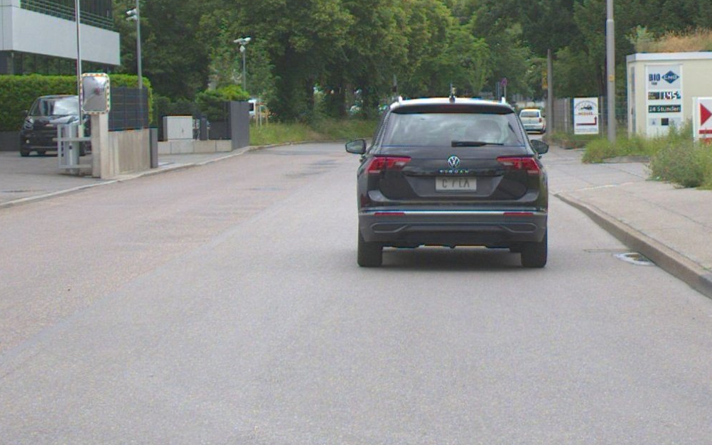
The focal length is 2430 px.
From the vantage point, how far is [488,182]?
71.9 ft

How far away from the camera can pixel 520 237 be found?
72.1 ft

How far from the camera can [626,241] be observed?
27638 mm

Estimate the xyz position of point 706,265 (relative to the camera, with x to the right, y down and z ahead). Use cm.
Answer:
(308, 38, 2138)

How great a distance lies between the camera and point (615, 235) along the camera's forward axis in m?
28.7

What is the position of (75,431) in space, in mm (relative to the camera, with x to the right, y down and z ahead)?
(-1295, 957, 11345)

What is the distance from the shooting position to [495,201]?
21956 millimetres

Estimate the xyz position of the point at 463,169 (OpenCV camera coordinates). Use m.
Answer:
(0.97, -0.48, 21.88)

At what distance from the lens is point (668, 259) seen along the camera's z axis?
2450 centimetres

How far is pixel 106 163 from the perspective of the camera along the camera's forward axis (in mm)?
56082

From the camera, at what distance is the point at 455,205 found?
70.8 ft

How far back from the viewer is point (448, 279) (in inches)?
835
